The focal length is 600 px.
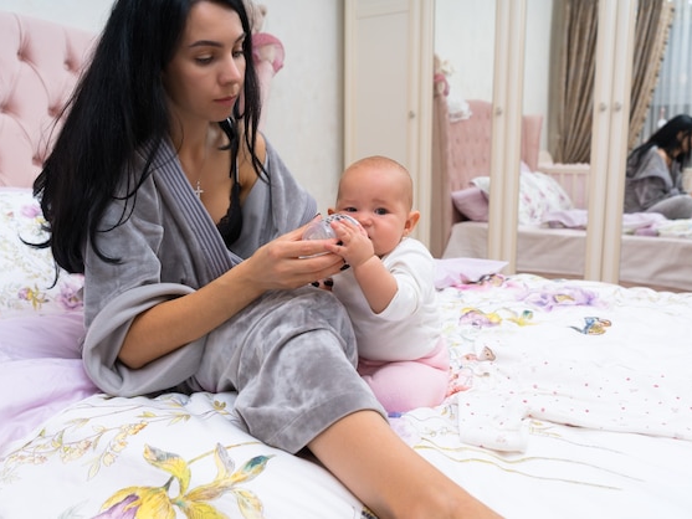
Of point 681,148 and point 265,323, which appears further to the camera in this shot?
point 681,148

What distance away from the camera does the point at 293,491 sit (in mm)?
669

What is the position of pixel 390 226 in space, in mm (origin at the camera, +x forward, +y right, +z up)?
(1075, 81, 59)

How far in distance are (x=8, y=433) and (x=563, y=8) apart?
280 cm

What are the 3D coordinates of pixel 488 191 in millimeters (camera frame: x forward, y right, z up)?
(3041, 729, 345)

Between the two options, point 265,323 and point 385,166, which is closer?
point 265,323

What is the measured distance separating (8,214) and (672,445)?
137cm

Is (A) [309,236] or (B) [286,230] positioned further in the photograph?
(B) [286,230]

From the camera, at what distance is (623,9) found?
2635 mm

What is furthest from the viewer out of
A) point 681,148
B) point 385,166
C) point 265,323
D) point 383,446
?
point 681,148

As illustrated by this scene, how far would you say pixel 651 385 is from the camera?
99cm

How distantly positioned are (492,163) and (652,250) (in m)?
0.85

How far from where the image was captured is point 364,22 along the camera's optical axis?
3.28 m

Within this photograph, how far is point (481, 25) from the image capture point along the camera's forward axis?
2935mm

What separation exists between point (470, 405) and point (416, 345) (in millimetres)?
158

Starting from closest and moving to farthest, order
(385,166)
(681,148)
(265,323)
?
(265,323), (385,166), (681,148)

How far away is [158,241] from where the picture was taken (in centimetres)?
97

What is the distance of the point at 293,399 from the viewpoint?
2.53 feet

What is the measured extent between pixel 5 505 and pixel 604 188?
2.69 metres

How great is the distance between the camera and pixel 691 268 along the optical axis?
8.59 feet

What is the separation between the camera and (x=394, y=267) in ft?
3.35

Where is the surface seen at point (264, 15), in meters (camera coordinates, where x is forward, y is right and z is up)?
(2.73, -0.37, 1.11)

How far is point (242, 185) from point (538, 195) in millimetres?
2095
